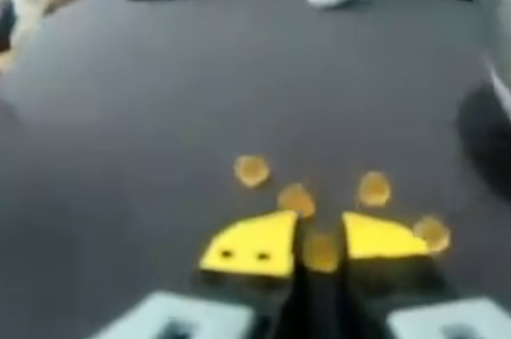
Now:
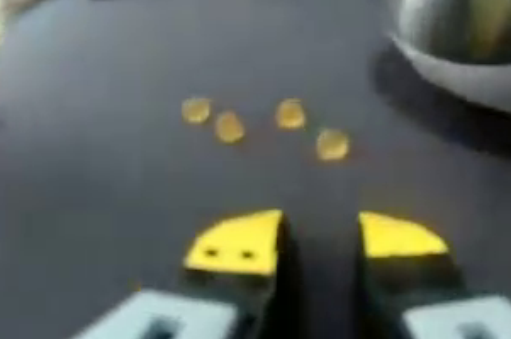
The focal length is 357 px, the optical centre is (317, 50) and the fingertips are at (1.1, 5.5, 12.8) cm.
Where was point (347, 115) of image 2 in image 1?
[404, 164]
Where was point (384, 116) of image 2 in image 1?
[453, 171]
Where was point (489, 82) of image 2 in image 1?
out of view
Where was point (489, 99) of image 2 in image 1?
out of view
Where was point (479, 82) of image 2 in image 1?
out of view
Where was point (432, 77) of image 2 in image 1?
out of view
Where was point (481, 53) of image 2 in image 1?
out of view
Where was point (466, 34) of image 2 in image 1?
out of view
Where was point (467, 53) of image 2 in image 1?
out of view
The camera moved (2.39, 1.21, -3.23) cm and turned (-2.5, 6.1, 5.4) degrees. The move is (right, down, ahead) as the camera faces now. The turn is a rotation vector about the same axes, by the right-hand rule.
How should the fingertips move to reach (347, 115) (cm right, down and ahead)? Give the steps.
Match in image 1: (404, 164)
Lens distortion: too large to triangulate
Estimated depth ~ 20.7 cm
Right of the camera = (x - centre x) * depth / focal length = (347 - 317) * 20.7 / 357 = 1.7 cm
Down from the camera = (y - centre y) * depth / focal length = (115 - 50) * 20.7 / 357 = 3.8 cm
From the fingertips = (right, down, depth) - fingertips = (1.7, 3.8, 20.7) - (1.1, 5.5, 12.8) = (0.6, -1.7, 7.9) cm
Between the fingers? no
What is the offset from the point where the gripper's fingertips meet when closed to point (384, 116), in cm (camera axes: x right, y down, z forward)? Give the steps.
Match in image 1: (453, 171)
Lens distortion: too large to triangulate
Estimated depth ~ 20.5 cm
Right of the camera = (x - centre x) * depth / focal length = (384 - 317) * 20.5 / 357 = 3.8 cm
Down from the camera = (y - centre y) * depth / focal length = (116 - 50) * 20.5 / 357 = 3.8 cm
From the fingertips = (right, down, depth) - fingertips = (3.8, 3.8, 20.5) - (1.1, 5.5, 12.8) = (2.7, -1.7, 7.7) cm
Between the fingers? no
